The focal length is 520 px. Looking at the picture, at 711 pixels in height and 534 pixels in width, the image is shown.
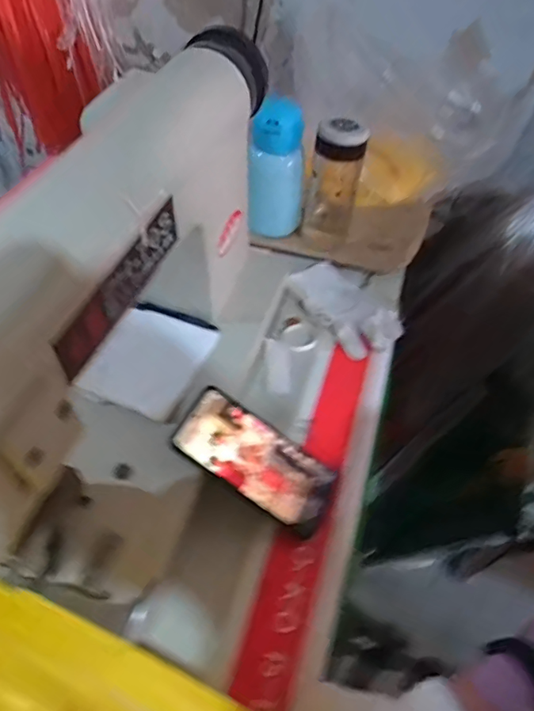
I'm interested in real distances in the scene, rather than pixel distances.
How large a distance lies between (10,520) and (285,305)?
46.2 cm

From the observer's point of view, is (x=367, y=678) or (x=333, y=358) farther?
(x=333, y=358)

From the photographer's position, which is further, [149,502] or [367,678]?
[367,678]

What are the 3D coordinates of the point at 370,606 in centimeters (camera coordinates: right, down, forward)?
(22.7, 55.3, 113.8)

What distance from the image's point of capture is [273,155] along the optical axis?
68.0 centimetres

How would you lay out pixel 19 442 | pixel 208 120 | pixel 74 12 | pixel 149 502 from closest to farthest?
pixel 19 442 < pixel 149 502 < pixel 208 120 < pixel 74 12

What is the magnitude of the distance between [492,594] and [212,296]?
0.931 meters

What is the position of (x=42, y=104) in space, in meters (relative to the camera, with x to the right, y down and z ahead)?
(-0.426, -0.476, 0.982)

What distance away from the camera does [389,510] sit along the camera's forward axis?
3.886 ft

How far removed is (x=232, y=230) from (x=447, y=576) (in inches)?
36.33

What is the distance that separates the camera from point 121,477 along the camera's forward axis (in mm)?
482

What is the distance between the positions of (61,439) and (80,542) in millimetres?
162

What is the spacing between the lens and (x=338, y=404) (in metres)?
0.599

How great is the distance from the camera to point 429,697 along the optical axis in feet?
1.190

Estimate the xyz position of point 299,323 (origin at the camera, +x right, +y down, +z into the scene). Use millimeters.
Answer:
(42, -41, 667)

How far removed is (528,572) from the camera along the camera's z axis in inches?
41.38

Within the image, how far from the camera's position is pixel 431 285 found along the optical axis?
1206mm

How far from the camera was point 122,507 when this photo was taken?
454 millimetres

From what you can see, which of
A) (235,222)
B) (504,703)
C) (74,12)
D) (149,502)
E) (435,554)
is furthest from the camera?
(435,554)

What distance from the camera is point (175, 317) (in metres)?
0.597

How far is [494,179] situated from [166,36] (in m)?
0.649

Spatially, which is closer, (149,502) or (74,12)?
(149,502)

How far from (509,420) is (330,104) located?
0.695 metres
